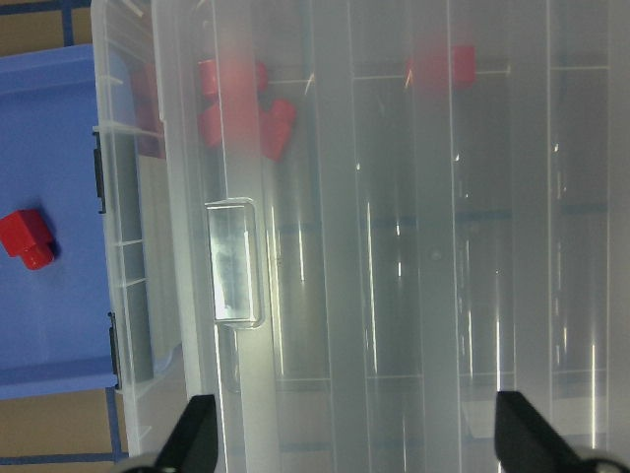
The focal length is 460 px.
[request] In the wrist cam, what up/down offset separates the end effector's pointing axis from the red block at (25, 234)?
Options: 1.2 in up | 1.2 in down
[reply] 1.2 in up
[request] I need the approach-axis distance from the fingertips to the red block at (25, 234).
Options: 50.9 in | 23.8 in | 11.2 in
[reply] 11.2 in
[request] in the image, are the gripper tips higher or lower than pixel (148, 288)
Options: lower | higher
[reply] lower
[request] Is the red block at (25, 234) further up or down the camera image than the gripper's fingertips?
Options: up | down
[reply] up
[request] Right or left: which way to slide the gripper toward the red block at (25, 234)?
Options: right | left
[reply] left
